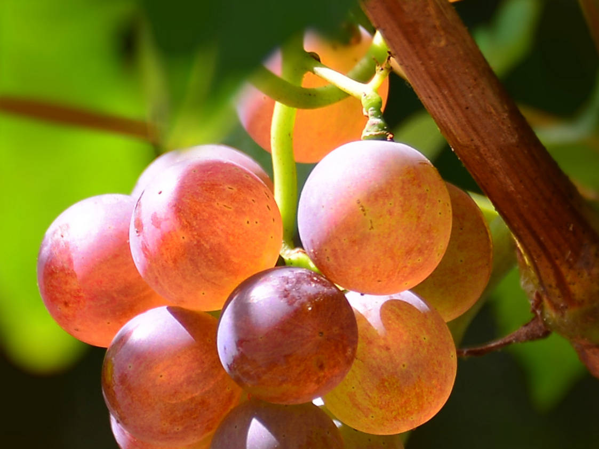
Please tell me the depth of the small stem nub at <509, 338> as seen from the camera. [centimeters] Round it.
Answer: Approx. 15 cm.
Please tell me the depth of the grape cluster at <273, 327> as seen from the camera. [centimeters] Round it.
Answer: Approx. 13 cm.
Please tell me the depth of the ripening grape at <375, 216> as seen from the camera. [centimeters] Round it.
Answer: Approx. 12 cm.
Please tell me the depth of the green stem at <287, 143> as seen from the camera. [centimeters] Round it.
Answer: Approx. 14 cm.
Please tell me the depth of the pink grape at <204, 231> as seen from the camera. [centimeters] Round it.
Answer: Approx. 13 cm.
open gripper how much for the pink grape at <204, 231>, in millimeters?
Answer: Approx. 17 mm.
